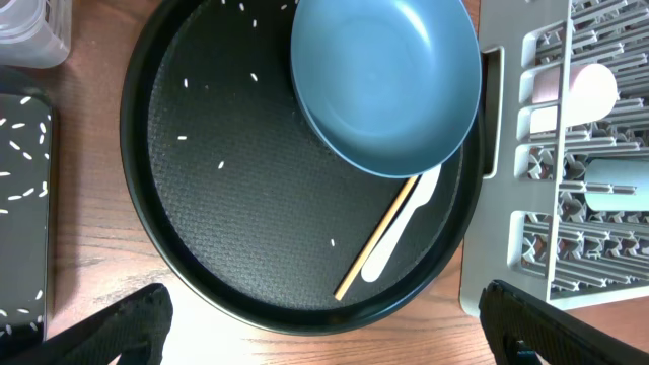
In 3D, how far are the fingertips from the chopstick (meters)?
0.242 m
In 3D, how far are the fingertips from the round tray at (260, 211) (meters)?
0.204 m
